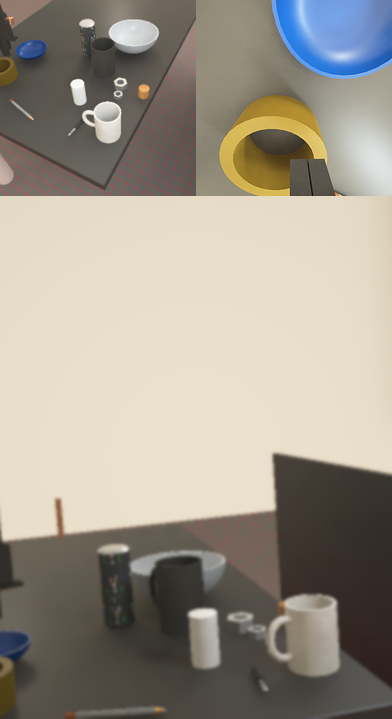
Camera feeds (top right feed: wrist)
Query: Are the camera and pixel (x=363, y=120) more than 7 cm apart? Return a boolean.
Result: True
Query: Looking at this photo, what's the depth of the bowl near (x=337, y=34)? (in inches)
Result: 5.0
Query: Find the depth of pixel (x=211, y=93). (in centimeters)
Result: 15.2
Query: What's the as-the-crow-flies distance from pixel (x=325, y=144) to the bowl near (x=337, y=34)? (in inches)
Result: 5.2
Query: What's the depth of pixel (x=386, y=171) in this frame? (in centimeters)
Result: 20.1
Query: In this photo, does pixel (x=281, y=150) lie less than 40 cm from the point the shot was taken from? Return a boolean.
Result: True
